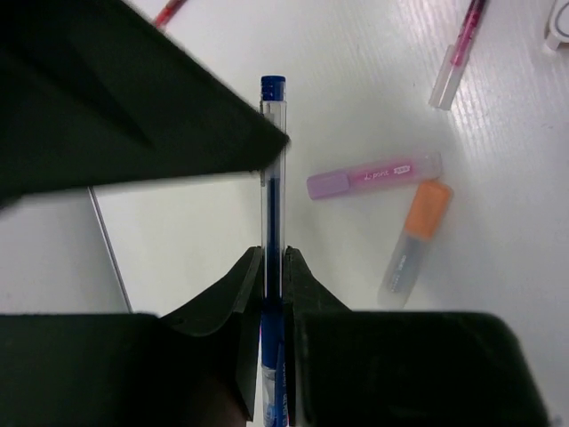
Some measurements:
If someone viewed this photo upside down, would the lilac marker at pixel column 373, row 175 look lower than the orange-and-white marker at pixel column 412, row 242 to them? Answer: Yes.
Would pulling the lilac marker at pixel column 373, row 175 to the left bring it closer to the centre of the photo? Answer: Yes.
